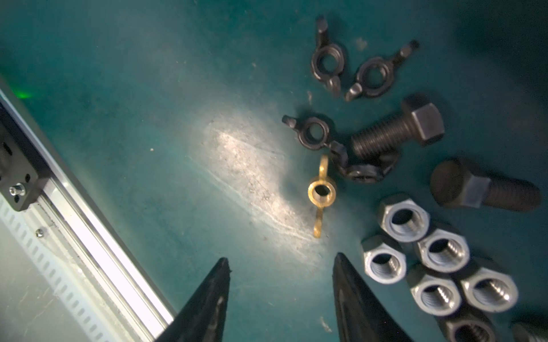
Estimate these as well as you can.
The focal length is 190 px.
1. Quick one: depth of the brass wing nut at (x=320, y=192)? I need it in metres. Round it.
0.13 m.
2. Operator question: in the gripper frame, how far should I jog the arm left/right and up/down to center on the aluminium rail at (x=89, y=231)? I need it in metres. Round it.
Left 0.19 m, down 0.06 m.
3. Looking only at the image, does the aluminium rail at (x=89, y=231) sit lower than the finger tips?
No.
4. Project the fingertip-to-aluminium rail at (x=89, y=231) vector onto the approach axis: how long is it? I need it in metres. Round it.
0.08 m.
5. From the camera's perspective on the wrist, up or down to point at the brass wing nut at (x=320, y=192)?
Up.
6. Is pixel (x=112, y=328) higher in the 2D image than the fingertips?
No.
